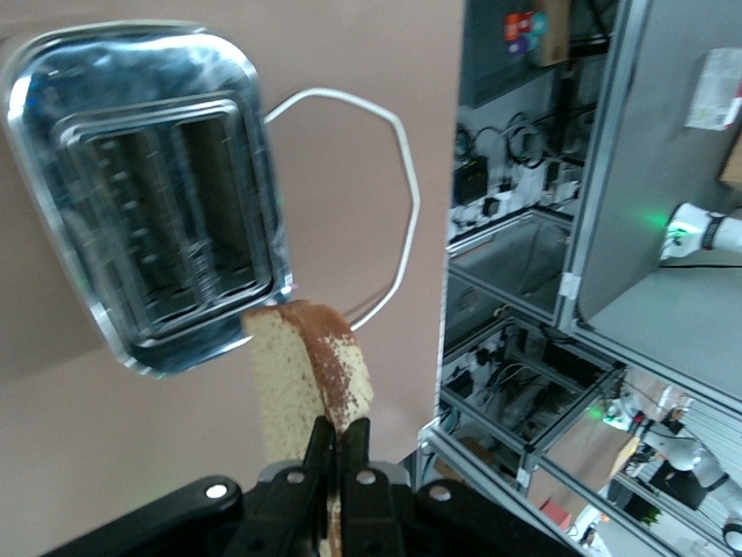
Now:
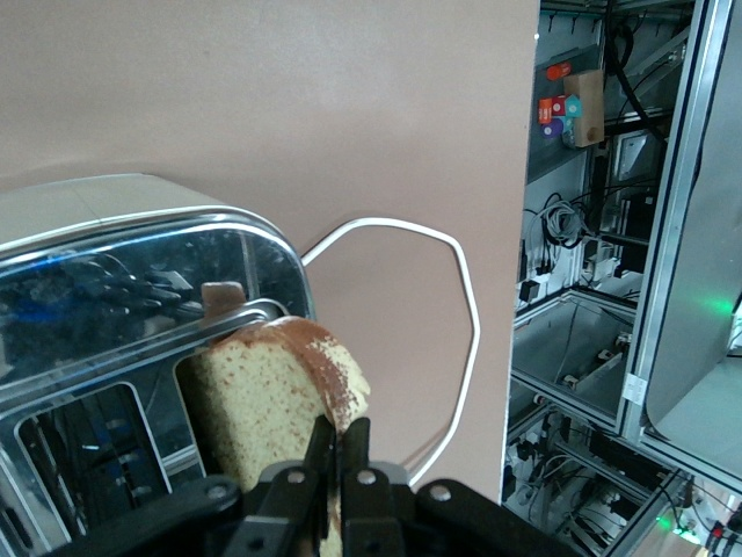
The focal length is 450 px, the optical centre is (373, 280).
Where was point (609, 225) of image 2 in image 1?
[571, 148]
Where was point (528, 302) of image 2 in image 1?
[489, 217]
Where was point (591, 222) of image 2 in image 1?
[555, 144]
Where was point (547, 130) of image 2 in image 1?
[514, 47]
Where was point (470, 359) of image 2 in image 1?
[410, 227]
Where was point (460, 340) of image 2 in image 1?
[401, 210]
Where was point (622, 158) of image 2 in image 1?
[587, 81]
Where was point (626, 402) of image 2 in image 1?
[562, 298]
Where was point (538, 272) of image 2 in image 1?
[499, 189]
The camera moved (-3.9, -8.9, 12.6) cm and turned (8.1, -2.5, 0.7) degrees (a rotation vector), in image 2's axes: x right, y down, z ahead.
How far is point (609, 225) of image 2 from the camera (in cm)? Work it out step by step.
Match in image 1: (571, 148)
Lens distortion: small
Without the rotation = (571, 148) rotated by (-8.1, 2.5, -0.7) degrees = (587, 210)
Shift in x = 587 - 609 = -22 px
Pixels from centre = 587 - 373 = 214 px
Depth = (focal length * move right - pixels from centre * move ahead) / shift = (450 * (-3.9) - 214 * 12.6) / (-22) = (-1755 - 2696.4) / (-22) = -4451.4 / (-22) = 202.3 cm
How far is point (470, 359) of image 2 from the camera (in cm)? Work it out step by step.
Match in image 1: (410, 227)
Lens distortion: small
Without the rotation = (410, 227) rotated by (-8.1, 2.5, -0.7) degrees = (429, 290)
Shift in y = 290 - 359 = -69 px
Pixels from centre = 290 - 280 = 10 px
Depth = (focal length * move down - pixels from centre * move ahead) / shift = (450 * (-8.9) - 10 * 12.6) / (-69) = (-4005 - 126) / (-69) = -4131 / (-69) = 59.9 cm
